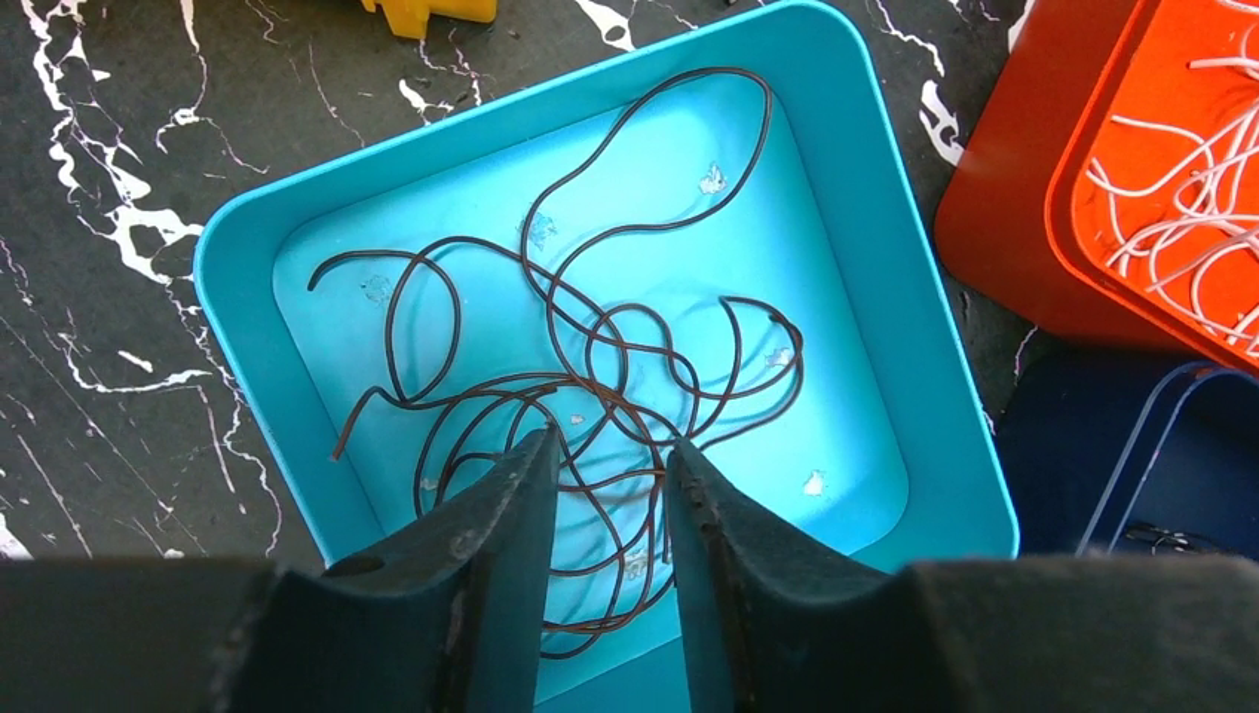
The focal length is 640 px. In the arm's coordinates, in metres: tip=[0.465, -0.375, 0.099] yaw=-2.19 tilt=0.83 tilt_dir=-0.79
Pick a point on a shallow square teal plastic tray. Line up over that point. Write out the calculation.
Shallow square teal plastic tray: pixel (815, 248)
Going straight down, the gripper lands at: (571, 401)
Error right in the image ≈ 0.088 m
Error up in the image ≈ 0.053 m
Image right, in the arm's axes = (cos(yaw), sin(yaw)) = (cos(-2.19), sin(-2.19)) = (-0.580, -0.814)
Image up, in the arm's axes = (-sin(yaw), cos(yaw)) = (0.814, -0.580)
Move = error right * image right + error up * image up = 0.088 * (-0.580, -0.814) + 0.053 * (0.814, -0.580) = (-0.008, -0.102) m
Target = tip + move = (0.465, -0.375) + (-0.008, -0.102) = (0.457, -0.477) m
Distance to move = sqrt((-0.008)^2 + (-0.102)^2) = 0.102 m
Already lined up (within 0.02 m)? 0.102 >= 0.02, so no
